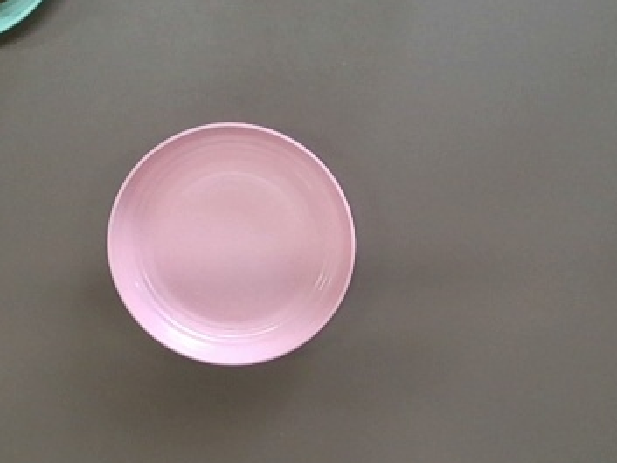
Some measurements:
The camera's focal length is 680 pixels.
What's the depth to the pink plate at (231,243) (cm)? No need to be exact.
56cm
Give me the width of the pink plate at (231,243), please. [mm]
198mm
